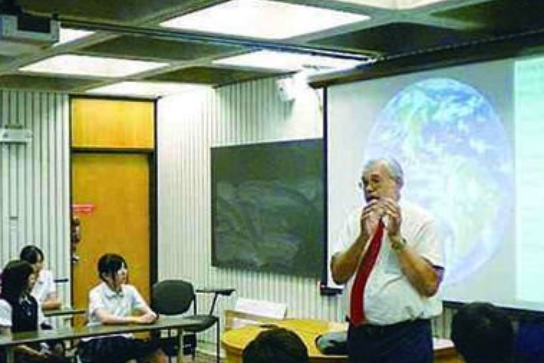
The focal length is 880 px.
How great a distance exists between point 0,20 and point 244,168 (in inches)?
149

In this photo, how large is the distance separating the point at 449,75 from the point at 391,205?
2304 mm

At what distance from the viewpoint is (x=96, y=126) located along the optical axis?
28.1ft

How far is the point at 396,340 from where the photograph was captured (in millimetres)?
3584

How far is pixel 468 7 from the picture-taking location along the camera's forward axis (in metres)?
4.97

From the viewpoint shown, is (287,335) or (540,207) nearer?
(287,335)

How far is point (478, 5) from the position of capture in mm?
4928

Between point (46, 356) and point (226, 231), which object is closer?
point (46, 356)

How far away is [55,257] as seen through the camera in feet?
27.3

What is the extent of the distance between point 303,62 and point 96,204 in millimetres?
2971

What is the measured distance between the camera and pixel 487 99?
5.45 m

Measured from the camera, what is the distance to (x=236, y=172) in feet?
25.5

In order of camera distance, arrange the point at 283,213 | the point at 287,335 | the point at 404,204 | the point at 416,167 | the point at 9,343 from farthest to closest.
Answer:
the point at 283,213
the point at 416,167
the point at 9,343
the point at 404,204
the point at 287,335

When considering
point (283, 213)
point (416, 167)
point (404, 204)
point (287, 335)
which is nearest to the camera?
point (287, 335)

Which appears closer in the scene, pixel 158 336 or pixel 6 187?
pixel 158 336

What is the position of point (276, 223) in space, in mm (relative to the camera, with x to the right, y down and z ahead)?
(35, 343, 7254)

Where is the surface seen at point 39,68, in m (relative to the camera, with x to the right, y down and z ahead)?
(-1.82, -0.89, 6.86)

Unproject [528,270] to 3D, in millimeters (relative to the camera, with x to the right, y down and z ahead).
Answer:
(1504, 523, 5217)

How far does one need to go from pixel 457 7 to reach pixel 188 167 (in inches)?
162

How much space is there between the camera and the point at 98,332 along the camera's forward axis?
5244 mm

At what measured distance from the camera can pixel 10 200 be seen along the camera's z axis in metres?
8.14

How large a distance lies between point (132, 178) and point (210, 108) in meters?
1.25

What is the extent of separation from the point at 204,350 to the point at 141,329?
2825 mm
